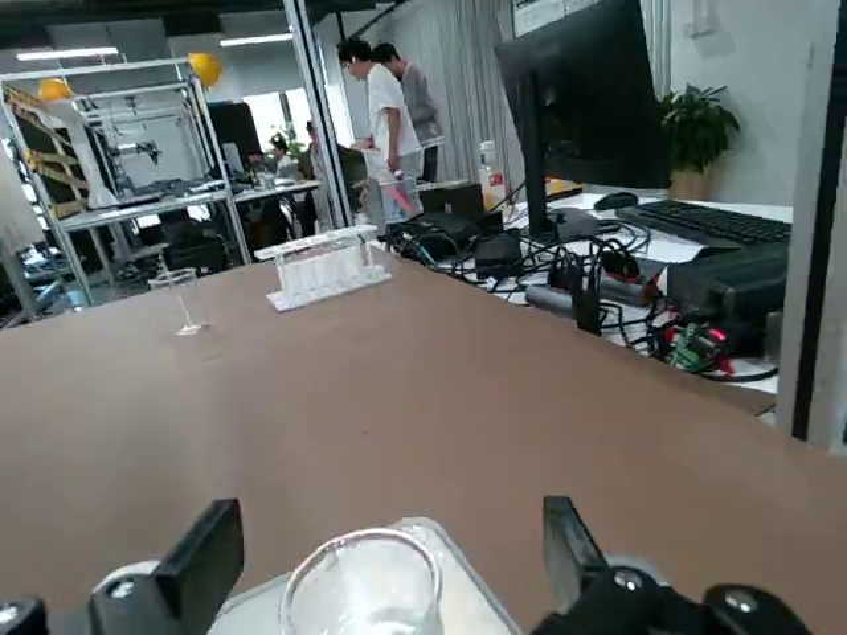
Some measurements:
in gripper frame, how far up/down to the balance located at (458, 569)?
9.3 cm down
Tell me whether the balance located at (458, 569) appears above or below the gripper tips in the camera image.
below
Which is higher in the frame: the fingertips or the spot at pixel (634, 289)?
the spot at pixel (634, 289)
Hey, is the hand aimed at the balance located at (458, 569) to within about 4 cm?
no
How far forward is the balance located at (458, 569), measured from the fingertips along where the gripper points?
10.8 cm
